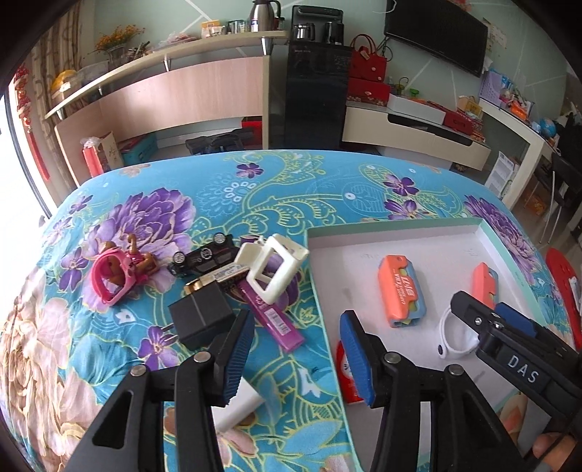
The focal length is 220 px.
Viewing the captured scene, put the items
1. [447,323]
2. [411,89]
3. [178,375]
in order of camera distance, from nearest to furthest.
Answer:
1. [178,375]
2. [447,323]
3. [411,89]

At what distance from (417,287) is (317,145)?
119.6 centimetres

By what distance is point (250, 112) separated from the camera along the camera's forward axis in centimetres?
114.6

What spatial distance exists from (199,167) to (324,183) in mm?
213

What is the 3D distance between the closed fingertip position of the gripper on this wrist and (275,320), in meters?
0.055

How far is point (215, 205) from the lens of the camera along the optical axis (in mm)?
275

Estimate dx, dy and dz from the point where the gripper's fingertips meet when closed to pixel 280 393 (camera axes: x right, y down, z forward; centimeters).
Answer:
(-1.1, 7.1, 1.8)

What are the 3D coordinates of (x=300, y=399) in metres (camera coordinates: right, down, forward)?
(0.004, 0.109, 0.145)

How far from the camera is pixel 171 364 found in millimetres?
152

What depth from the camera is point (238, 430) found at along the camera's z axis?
126mm

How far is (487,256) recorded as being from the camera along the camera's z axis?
0.244m

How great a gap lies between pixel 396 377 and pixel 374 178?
331 millimetres

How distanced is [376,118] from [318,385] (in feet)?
4.457

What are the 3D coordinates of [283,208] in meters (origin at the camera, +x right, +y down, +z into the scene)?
(-0.015, -0.060, 0.278)

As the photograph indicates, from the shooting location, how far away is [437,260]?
23.6cm

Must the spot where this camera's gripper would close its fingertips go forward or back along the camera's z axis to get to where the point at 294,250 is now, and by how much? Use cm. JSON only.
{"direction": "forward", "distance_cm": 5.7}

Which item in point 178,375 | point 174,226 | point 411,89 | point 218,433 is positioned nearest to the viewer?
point 178,375

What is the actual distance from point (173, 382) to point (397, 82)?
182.1cm

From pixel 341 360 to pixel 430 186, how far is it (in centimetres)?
34.6

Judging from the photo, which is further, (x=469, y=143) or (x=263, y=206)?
(x=469, y=143)

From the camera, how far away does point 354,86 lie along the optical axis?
1041 mm

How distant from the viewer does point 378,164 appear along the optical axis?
361 millimetres

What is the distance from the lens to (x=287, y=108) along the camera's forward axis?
1.004 metres

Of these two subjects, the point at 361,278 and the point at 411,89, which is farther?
the point at 411,89

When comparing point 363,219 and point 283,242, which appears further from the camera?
point 363,219

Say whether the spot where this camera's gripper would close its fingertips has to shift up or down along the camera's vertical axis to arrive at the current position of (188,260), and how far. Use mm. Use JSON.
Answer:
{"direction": "up", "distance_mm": 31}

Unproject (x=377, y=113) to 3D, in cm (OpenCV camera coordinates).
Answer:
(47.6, -82.3, 103.5)
